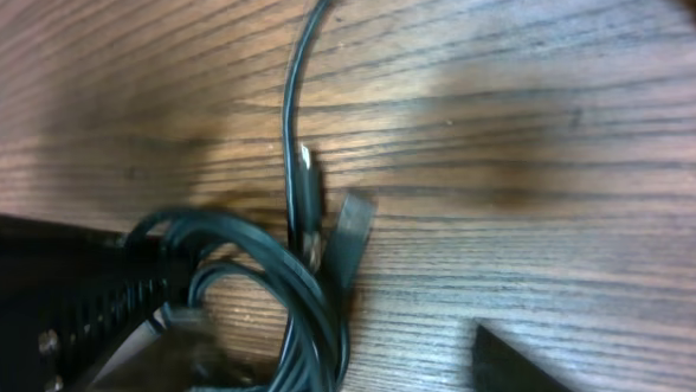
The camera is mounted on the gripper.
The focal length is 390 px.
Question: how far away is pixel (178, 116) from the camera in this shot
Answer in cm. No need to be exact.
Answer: Around 17 cm.

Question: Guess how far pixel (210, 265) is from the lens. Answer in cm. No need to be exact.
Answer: Approximately 18 cm.

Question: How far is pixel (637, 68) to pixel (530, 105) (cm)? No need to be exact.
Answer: I get 3 cm.

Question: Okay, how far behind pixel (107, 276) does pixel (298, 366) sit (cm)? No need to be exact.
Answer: Pixel (298, 366) is farther by 3 cm.

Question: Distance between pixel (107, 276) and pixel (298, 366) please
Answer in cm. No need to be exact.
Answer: Estimated: 8 cm.

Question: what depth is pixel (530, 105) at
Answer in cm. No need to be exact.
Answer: About 12 cm from the camera.

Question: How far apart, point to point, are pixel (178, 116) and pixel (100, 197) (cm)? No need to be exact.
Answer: About 7 cm.

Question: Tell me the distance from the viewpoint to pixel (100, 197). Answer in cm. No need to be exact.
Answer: Estimated at 20 cm.

